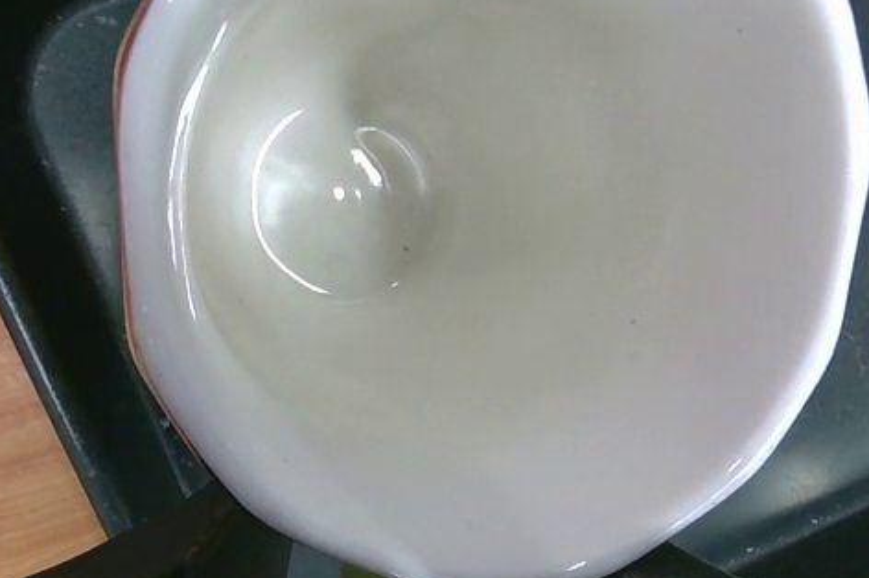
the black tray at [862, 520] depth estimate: 250 mm
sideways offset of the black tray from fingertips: 159 mm to the right
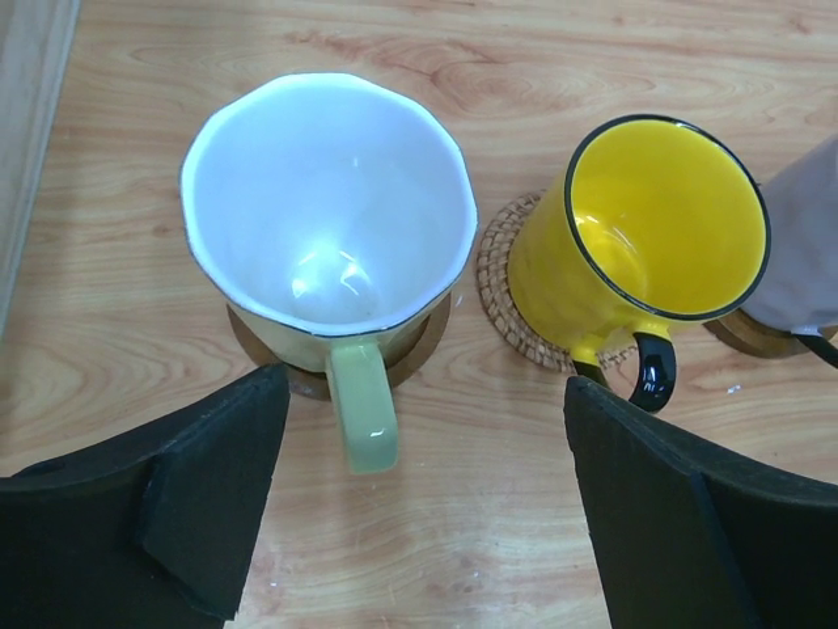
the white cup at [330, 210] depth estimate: 206 mm
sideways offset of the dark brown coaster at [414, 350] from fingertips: 7 mm to the left
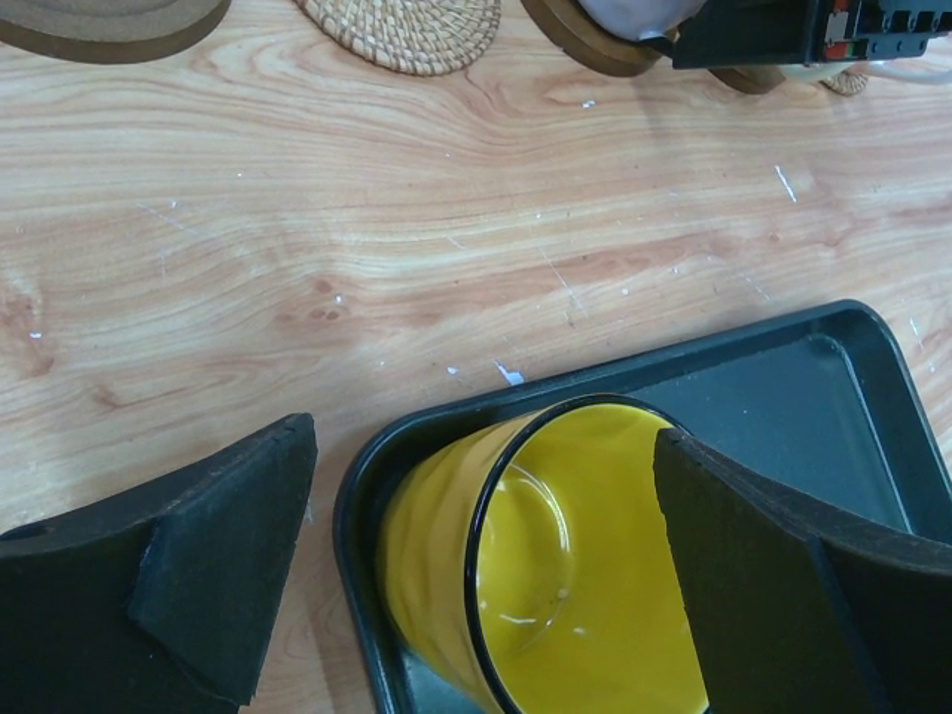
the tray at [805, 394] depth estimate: 328 mm
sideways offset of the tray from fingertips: 180 mm to the right
